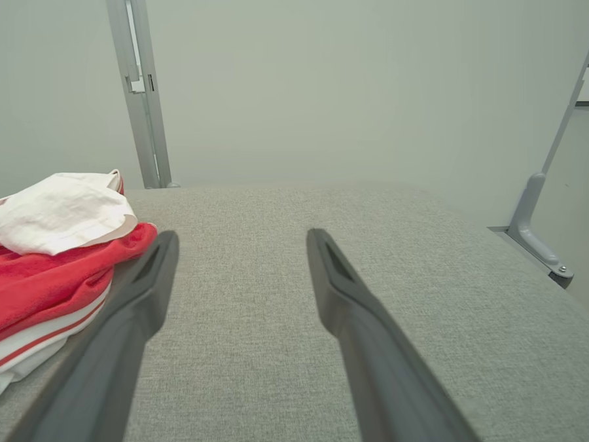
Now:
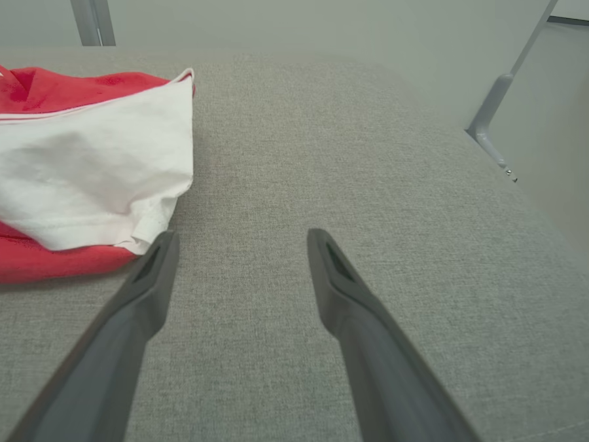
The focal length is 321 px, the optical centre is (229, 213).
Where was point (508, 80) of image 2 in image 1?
[541, 178]
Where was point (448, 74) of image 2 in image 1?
[480, 178]
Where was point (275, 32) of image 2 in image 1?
[310, 155]
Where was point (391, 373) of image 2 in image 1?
on the gripper
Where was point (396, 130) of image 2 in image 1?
[463, 272]
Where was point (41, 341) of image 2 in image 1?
out of view
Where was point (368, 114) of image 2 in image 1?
[431, 256]
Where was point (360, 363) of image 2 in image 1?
on the gripper
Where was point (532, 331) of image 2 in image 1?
out of view
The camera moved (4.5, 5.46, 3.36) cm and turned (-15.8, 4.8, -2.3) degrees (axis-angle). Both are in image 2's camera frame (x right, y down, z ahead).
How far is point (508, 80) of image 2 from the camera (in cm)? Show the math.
In image 1: (541, 178)
Lens distortion: too large to triangulate
Depth by eye ≈ 79.0 cm
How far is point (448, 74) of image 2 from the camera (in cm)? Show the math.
In image 1: (480, 178)
Lens distortion: too large to triangulate
Depth by eye ≈ 79.3 cm
